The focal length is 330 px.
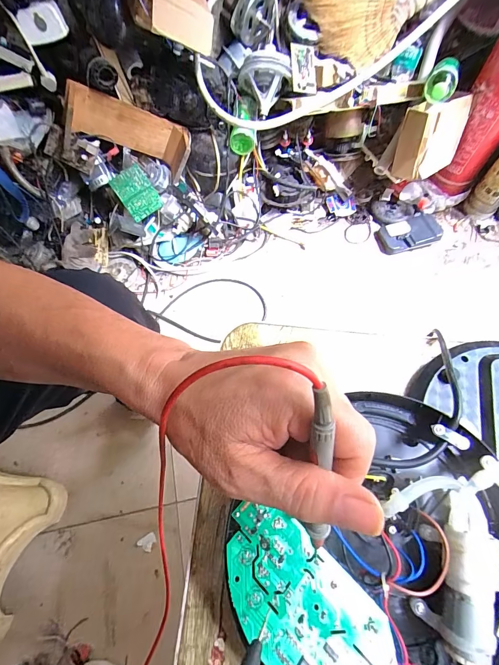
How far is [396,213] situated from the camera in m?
1.048

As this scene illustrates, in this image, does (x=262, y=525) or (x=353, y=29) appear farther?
(x=353, y=29)

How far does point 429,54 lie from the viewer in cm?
87.7

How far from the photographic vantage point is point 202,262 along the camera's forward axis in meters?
0.974

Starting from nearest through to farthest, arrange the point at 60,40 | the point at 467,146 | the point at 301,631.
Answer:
the point at 301,631 → the point at 60,40 → the point at 467,146

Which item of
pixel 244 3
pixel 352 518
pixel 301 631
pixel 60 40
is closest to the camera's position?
pixel 352 518

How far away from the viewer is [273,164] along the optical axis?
3.330 ft

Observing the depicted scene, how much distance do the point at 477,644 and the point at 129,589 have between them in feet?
2.154

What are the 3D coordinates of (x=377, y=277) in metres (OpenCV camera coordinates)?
(0.389, -0.166, 0.996)

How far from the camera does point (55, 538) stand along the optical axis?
67.6 cm

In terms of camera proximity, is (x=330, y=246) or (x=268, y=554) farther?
(x=330, y=246)

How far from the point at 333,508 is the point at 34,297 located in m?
0.235

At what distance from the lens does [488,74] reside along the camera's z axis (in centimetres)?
80.9

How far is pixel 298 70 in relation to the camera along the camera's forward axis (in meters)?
0.823

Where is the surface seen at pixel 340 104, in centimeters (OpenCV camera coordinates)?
(23.8, -59.7, 85.8)

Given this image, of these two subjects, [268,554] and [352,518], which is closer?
[352,518]

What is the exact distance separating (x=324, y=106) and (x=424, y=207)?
0.435 m

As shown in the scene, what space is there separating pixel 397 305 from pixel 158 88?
2.905 feet

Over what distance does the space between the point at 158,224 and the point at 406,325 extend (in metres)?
0.786

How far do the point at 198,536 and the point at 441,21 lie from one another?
1.222 metres

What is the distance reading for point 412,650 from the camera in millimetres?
235

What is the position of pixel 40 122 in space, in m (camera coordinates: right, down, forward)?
(-0.533, -0.535, 0.834)

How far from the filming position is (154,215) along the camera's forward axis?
931 millimetres
